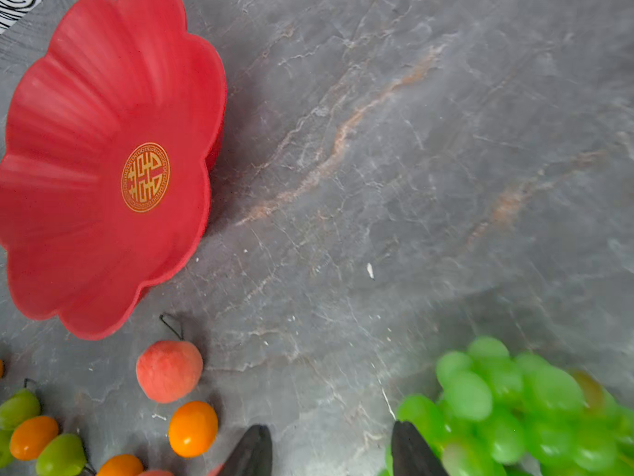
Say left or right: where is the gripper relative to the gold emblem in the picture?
right
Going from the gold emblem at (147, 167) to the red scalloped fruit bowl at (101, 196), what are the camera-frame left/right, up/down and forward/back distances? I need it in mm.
57 left / 21 down / 20 forward
